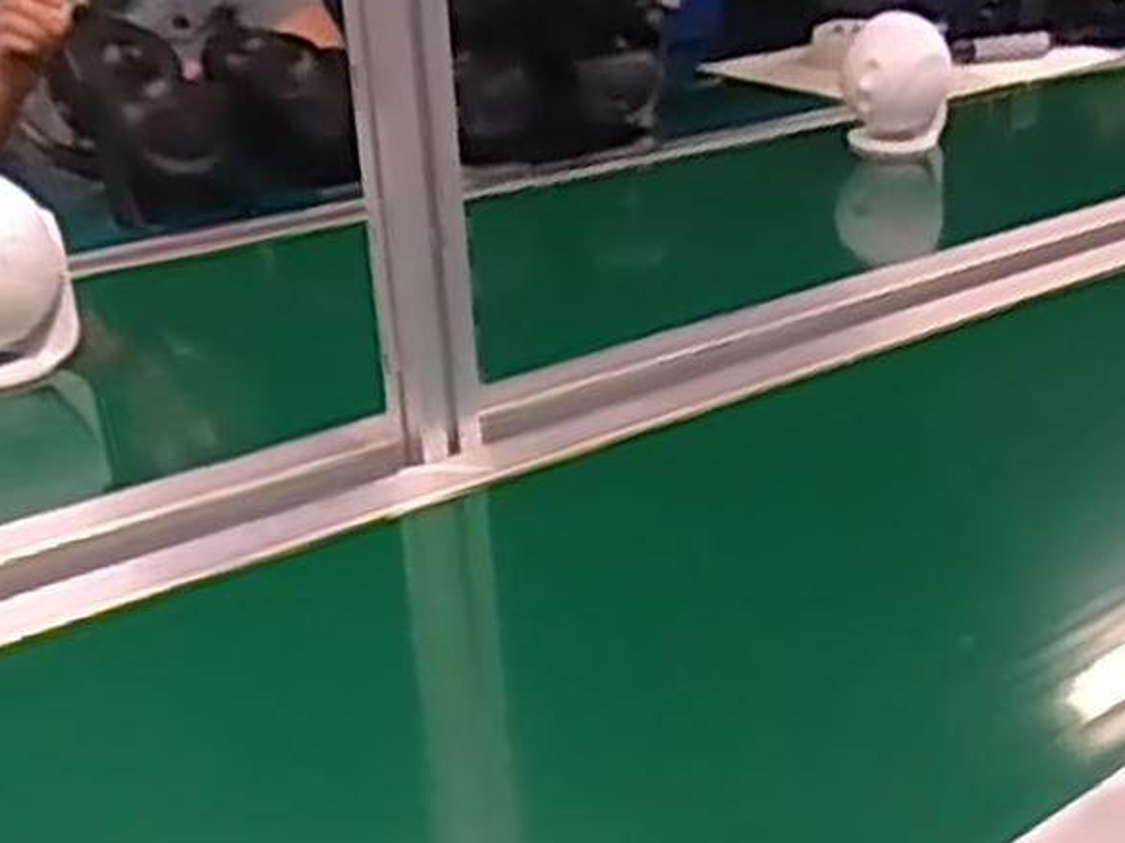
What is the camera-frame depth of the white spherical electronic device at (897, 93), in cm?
159.2
